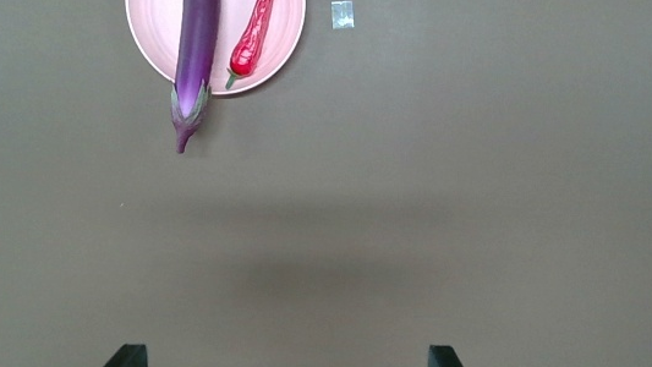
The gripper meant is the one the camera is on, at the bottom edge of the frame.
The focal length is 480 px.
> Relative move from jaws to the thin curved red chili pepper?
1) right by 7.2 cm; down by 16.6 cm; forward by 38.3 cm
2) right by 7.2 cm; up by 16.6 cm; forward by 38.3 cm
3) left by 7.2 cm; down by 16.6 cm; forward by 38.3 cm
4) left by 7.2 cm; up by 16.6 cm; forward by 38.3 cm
4
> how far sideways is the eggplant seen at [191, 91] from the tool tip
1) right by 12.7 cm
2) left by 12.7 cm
2
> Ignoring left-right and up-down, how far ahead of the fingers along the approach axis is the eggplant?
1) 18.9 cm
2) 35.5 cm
2
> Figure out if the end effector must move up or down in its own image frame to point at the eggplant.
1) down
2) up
2
